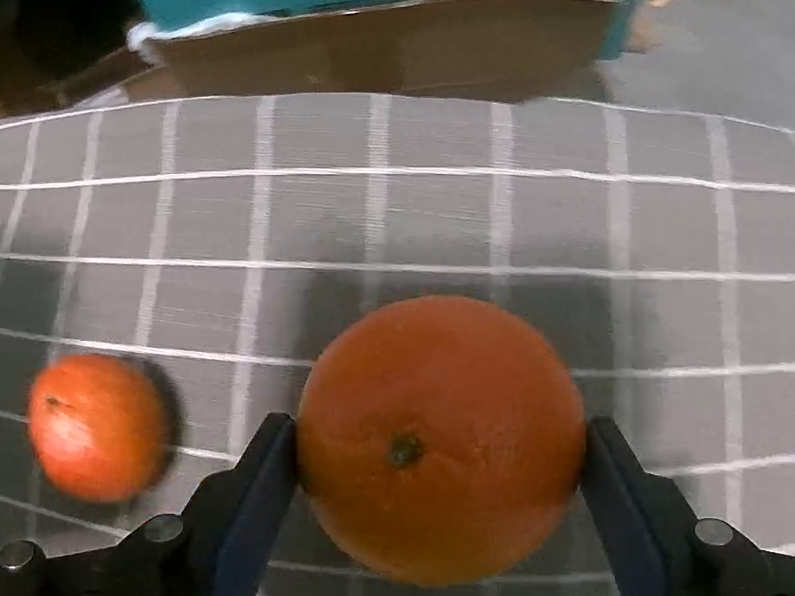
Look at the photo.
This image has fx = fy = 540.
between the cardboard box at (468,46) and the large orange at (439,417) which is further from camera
The cardboard box.
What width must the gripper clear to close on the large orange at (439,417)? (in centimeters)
About 5.9 centimeters.
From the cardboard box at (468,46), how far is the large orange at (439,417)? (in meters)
About 0.325 meters.
